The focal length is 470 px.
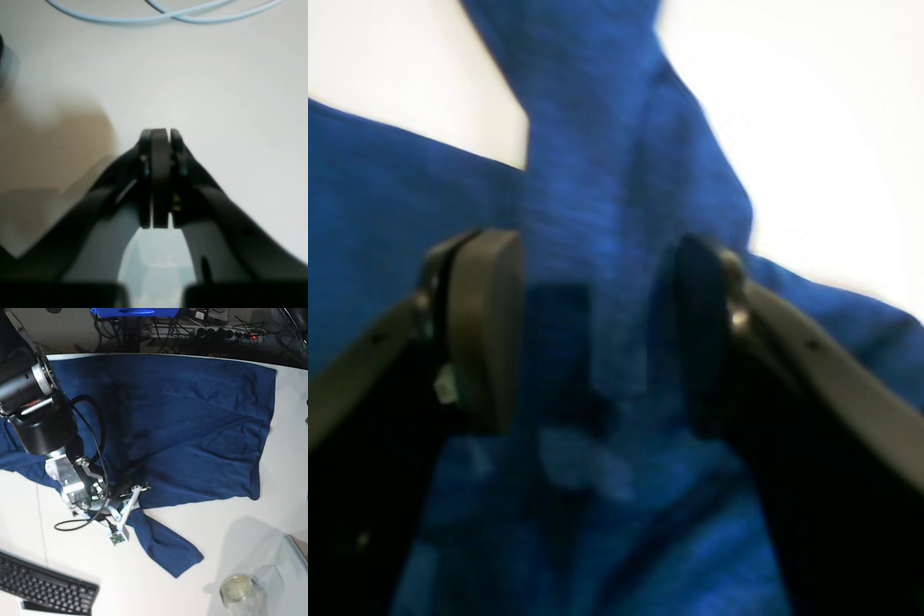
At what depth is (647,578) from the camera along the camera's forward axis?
0.412 ft

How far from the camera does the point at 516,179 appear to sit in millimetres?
127

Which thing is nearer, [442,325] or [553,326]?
[442,325]

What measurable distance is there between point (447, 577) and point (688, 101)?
14.6cm

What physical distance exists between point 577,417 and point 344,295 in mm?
83

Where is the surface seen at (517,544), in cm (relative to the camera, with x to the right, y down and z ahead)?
(-2.7, 6.5, 12.7)

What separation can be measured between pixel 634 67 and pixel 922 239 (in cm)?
9.6

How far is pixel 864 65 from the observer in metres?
0.141

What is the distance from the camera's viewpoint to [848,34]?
141 mm

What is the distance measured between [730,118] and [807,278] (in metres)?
0.053

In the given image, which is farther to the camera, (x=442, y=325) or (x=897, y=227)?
(x=897, y=227)

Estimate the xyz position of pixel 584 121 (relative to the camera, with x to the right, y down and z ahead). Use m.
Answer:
(-0.008, -0.049, 0.122)

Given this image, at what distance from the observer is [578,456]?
124 millimetres

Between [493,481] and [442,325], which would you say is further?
[493,481]

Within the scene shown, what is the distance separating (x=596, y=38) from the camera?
12.3 centimetres

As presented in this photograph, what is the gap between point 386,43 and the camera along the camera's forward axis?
5.59 inches

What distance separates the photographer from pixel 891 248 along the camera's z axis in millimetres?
141

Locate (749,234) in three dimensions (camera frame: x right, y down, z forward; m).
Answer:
(0.036, -0.020, 0.129)

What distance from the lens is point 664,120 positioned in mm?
124

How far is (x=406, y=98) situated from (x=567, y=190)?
0.214 feet

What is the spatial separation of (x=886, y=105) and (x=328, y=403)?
15.9cm
